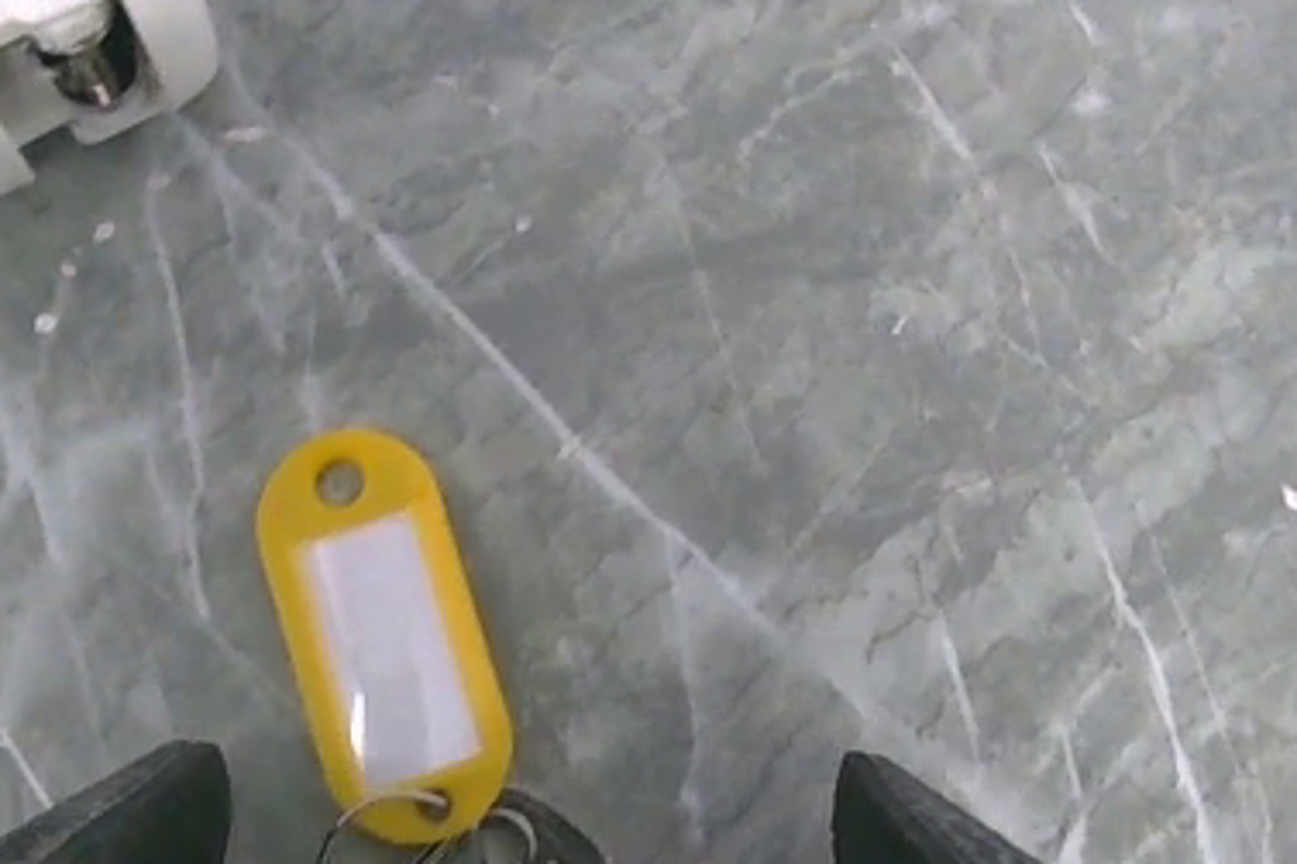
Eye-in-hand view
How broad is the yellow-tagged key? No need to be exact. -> about 21 mm
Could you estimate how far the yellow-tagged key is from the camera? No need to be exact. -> about 154 mm
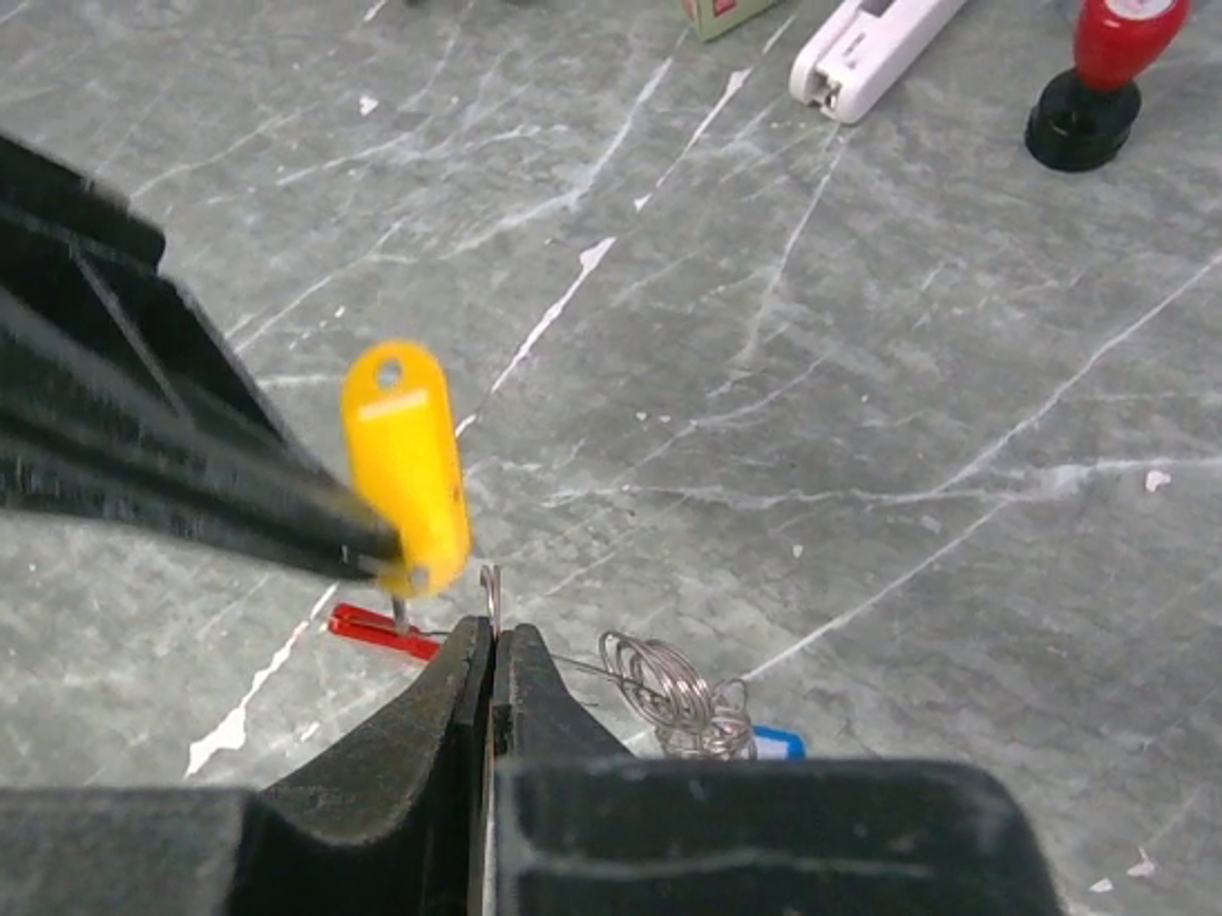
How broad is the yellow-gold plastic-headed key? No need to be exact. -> about 19 mm
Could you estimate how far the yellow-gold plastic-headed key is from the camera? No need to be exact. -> about 156 mm
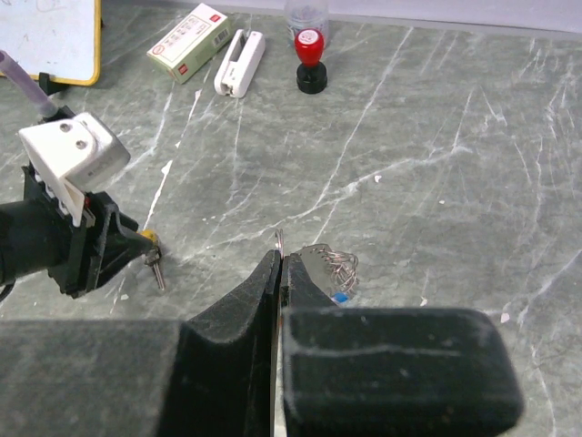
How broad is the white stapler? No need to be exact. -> about 44 mm
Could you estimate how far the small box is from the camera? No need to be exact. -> about 490 mm
